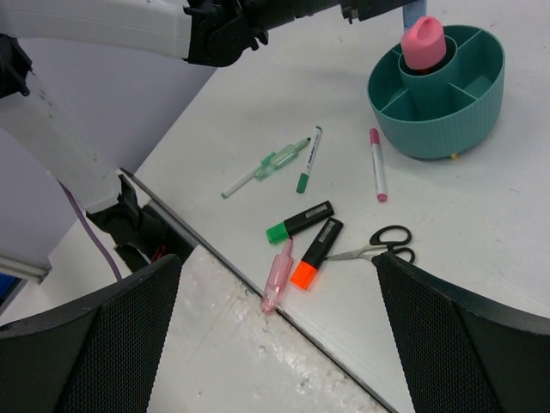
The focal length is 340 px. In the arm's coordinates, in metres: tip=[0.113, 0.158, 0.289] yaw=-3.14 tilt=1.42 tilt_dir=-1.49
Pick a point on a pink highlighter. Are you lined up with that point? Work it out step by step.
Pink highlighter: pixel (278, 279)
Spot straight below the gripper: (409, 342)
Error right in the picture: about -0.154 m
Error up in the picture: about 0.092 m
Picture right, in the arm's axes = (cos(yaw), sin(yaw)) = (cos(-3.14), sin(-3.14)) = (-1.000, -0.002)
Picture up, in the arm's axes = (-sin(yaw), cos(yaw)) = (0.002, -1.000)
Move = error right * picture right + error up * picture up = -0.154 * (-1.000, -0.002) + 0.092 * (0.002, -1.000) = (0.154, -0.092) m
New position = tip + move = (0.113, 0.158) + (0.154, -0.092) = (0.267, 0.066) m
Length of the move = sqrt(0.154^2 + (-0.092)^2) = 0.179 m
Lined up (within 0.02 m)? 0.179 >= 0.02, so no
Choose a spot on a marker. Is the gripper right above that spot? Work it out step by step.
Marker: pixel (318, 251)
Spot straight below the gripper: (409, 342)
Error right in the picture: about -0.093 m
Error up in the picture: about 0.120 m
Picture right, in the arm's axes = (cos(yaw), sin(yaw)) = (cos(-3.14), sin(-3.14)) = (-1.000, -0.002)
Picture up, in the arm's axes = (-sin(yaw), cos(yaw)) = (0.002, -1.000)
Move = error right * picture right + error up * picture up = -0.093 * (-1.000, -0.002) + 0.120 * (0.002, -1.000) = (0.093, -0.120) m
New position = tip + move = (0.113, 0.158) + (0.093, -0.120) = (0.206, 0.038) m
Length of the move = sqrt(0.093^2 + (-0.120)^2) = 0.152 m
Lined up (within 0.02 m)? 0.152 >= 0.02, so no
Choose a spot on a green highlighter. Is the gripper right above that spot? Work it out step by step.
Green highlighter: pixel (276, 161)
Spot straight below the gripper: (409, 342)
Error right in the picture: about -0.161 m
Error up in the picture: about 0.299 m
Picture right, in the arm's axes = (cos(yaw), sin(yaw)) = (cos(-3.14), sin(-3.14)) = (-1.000, -0.002)
Picture up, in the arm's axes = (-sin(yaw), cos(yaw)) = (0.002, -1.000)
Move = error right * picture right + error up * picture up = -0.161 * (-1.000, -0.002) + 0.299 * (0.002, -1.000) = (0.162, -0.299) m
New position = tip + move = (0.113, 0.158) + (0.162, -0.299) = (0.275, -0.141) m
Length of the move = sqrt(0.162^2 + (-0.299)^2) = 0.340 m
Lined up (within 0.02 m)? 0.340 >= 0.02, so no
